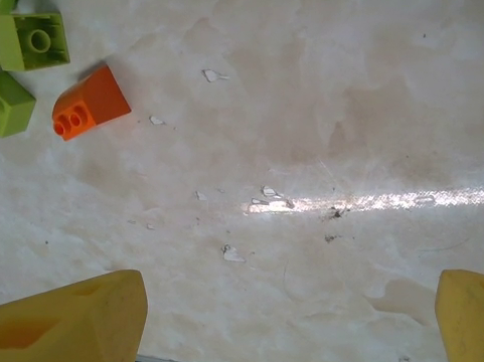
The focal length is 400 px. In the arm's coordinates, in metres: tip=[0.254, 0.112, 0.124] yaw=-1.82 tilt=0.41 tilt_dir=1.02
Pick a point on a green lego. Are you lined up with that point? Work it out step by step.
Green lego: pixel (1, 105)
Spot straight below the gripper: (381, 140)
Offset right in the picture: about -0.245 m
Offset up in the picture: about 0.002 m
Picture right, in the arm's axes = (cos(yaw), sin(yaw)) = (cos(-1.82), sin(-1.82)) = (-0.247, -0.969)
Picture up, in the arm's axes = (-sin(yaw), cos(yaw)) = (0.969, -0.247)
Move = offset right * picture right + offset up * picture up = -0.245 * (-0.247, -0.969) + 0.002 * (0.969, -0.247) = (0.062, 0.237) m
Target = tip + move = (0.254, 0.112) + (0.062, 0.237) = (0.316, 0.349) m
Length of the move = sqrt(0.062^2 + 0.237^2) = 0.245 m
Lined up (within 0.02 m)? 0.245 >= 0.02, so no
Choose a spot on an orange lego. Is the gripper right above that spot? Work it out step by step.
Orange lego: pixel (95, 101)
Spot straight below the gripper: (381, 140)
Offset right in the picture: about -0.159 m
Offset up in the picture: about 0.011 m
Picture right, in the arm's axes = (cos(yaw), sin(yaw)) = (cos(-1.82), sin(-1.82)) = (-0.247, -0.969)
Picture up, in the arm's axes = (-sin(yaw), cos(yaw)) = (0.969, -0.247)
Move = offset right * picture right + offset up * picture up = -0.159 * (-0.247, -0.969) + 0.011 * (0.969, -0.247) = (0.050, 0.151) m
Target = tip + move = (0.254, 0.112) + (0.050, 0.151) = (0.304, 0.263) m
Length of the move = sqrt(0.050^2 + 0.151^2) = 0.159 m
Lined up (within 0.02 m)? 0.159 >= 0.02, so no
